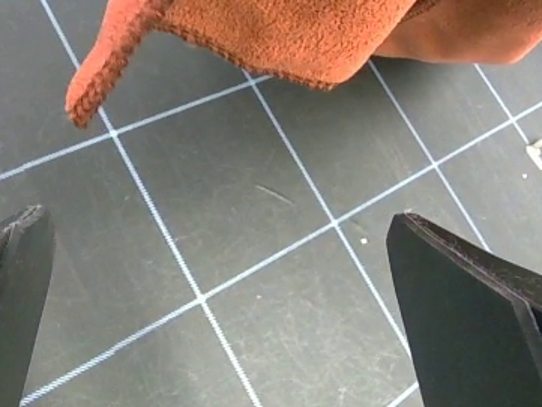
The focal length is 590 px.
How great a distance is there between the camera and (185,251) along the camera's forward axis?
334 millimetres

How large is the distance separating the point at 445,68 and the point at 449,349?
1.317 feet

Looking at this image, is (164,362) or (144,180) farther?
(144,180)

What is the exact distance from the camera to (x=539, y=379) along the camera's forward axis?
8.4cm

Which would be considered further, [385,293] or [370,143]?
[370,143]

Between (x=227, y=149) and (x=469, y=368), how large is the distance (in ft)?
0.902

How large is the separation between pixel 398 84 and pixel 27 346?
37.4 centimetres

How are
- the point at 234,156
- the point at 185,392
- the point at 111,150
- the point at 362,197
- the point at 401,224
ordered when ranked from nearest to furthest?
the point at 401,224, the point at 185,392, the point at 111,150, the point at 234,156, the point at 362,197

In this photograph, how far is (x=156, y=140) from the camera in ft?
1.145

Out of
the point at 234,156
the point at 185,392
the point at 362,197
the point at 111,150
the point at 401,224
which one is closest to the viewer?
the point at 401,224

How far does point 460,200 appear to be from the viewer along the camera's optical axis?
437 mm

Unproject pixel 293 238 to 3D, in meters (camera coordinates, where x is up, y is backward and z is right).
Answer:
(-0.021, -0.367, 0.013)

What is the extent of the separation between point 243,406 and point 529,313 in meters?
0.256

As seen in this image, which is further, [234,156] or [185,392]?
[234,156]

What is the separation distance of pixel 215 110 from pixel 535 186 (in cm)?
26.8

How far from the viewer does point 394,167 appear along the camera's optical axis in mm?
420

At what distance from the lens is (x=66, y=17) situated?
0.350 meters

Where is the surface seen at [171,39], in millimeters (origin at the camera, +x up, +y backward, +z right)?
(107, -376, -65)

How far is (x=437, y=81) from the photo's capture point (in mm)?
469

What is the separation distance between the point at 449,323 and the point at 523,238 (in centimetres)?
36.9

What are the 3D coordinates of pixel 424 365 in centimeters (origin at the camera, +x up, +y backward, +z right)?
(-3.5, -13.1, 3.3)

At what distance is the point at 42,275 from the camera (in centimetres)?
14.0

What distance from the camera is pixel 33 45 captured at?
33.4 centimetres
